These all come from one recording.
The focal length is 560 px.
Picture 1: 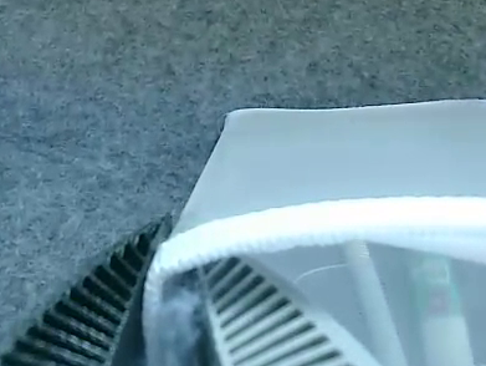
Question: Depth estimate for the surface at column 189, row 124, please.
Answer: 31.8 centimetres

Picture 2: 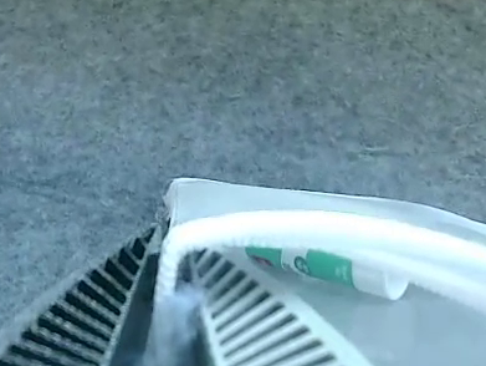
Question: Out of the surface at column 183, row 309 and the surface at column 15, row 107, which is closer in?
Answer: the surface at column 183, row 309

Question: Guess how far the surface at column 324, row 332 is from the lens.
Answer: 9.7 centimetres

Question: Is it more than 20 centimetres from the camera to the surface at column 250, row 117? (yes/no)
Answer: yes

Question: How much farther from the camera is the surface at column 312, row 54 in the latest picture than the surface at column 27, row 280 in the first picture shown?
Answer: 5.7 centimetres

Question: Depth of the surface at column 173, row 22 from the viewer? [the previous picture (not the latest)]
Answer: 33.7 centimetres

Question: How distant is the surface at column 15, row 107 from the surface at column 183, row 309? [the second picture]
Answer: 24.6 centimetres

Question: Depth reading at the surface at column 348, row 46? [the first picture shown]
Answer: 34.4 centimetres

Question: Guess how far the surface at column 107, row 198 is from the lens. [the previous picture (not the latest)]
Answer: 29.9 centimetres

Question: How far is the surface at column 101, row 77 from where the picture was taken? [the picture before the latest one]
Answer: 32.1 centimetres

